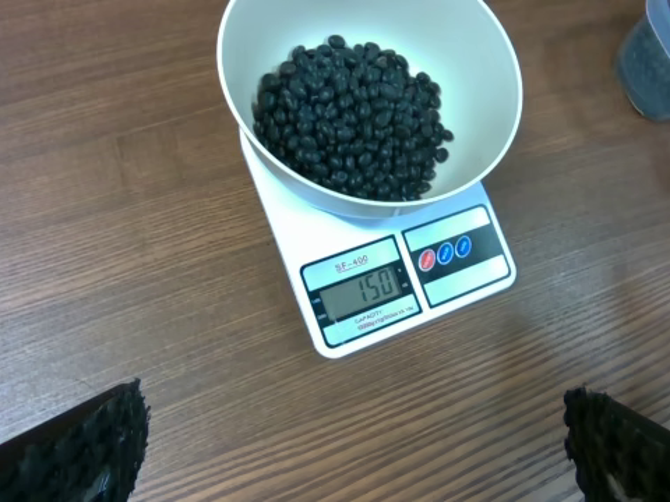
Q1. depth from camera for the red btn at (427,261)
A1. Roughly 0.303m

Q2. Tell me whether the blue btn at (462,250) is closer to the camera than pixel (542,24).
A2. Yep

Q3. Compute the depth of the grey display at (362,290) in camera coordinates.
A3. Roughly 0.292m

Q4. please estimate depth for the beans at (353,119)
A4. Roughly 0.276m

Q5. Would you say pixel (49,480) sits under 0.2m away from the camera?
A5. Yep

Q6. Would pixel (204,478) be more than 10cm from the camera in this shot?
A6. Yep

